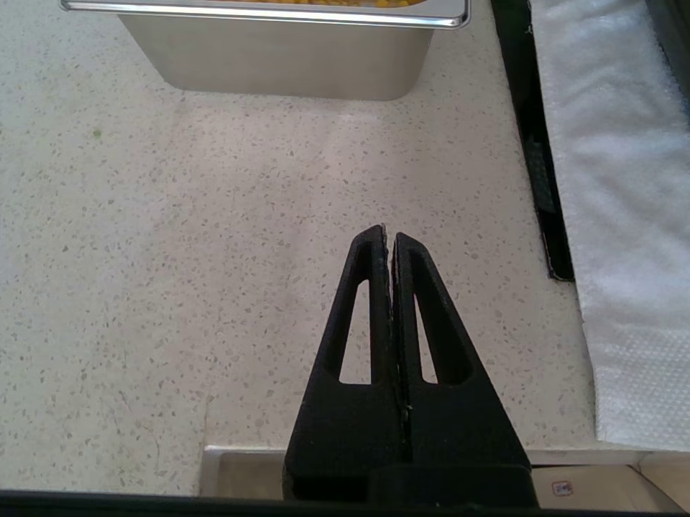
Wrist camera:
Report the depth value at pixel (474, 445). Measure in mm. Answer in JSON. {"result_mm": 72}
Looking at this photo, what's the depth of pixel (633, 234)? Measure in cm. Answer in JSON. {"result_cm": 30.6}
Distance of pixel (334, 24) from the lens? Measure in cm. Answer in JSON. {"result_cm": 28.9}
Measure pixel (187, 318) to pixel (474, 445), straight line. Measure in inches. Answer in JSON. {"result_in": 10.0}
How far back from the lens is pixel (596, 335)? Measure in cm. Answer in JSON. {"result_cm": 28.2}
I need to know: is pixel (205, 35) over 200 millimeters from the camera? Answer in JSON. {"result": true}
